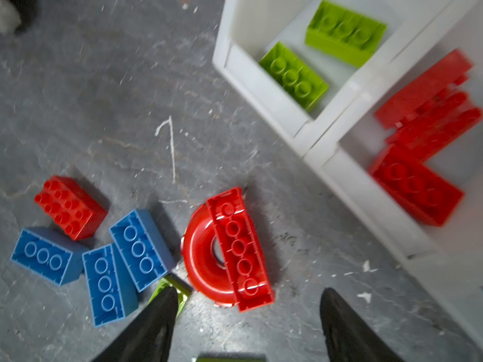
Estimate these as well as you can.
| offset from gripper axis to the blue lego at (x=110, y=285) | 12.8 cm left, then 7.8 cm down |
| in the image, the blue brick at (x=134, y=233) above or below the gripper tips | above |
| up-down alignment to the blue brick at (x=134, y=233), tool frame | 4.4 cm down |
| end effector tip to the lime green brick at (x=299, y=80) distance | 17.4 cm |
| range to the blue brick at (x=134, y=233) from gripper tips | 15.3 cm |
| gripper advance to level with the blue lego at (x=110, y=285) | 6.6 cm |
